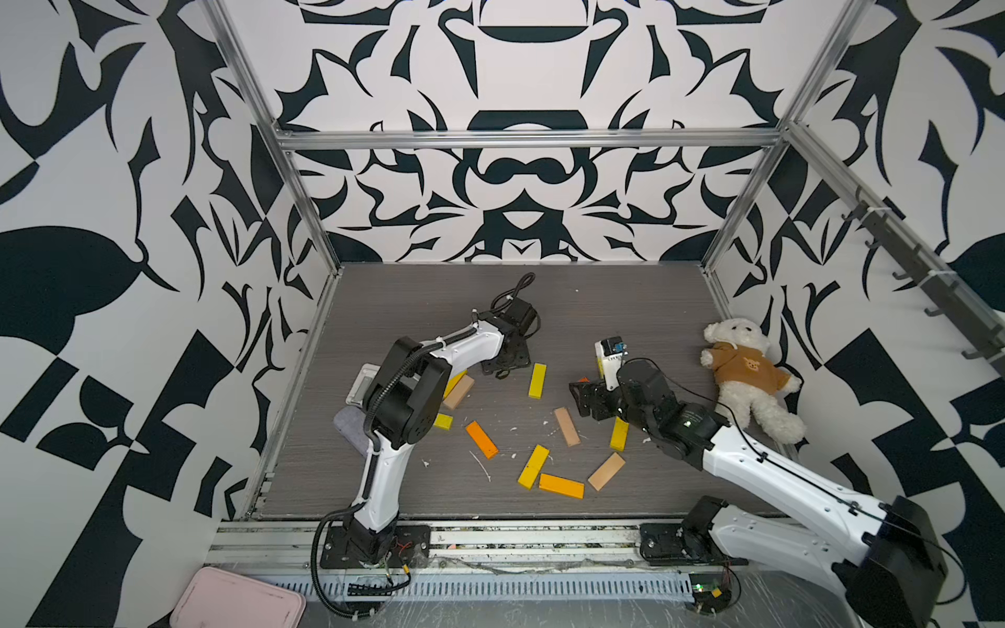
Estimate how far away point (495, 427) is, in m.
0.911
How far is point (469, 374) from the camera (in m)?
0.977
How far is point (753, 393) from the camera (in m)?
0.900
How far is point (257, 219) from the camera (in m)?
0.912
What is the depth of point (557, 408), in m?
0.925
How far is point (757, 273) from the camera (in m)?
1.065
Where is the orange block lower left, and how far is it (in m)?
(475, 430), 0.896 m
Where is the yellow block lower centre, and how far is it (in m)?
(539, 454), 0.863 m
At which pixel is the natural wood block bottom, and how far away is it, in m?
(601, 478), 0.829 m
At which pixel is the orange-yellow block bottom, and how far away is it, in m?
(569, 487), 0.819 m
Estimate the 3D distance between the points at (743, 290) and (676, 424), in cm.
72.7
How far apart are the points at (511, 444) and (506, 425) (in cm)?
4.4
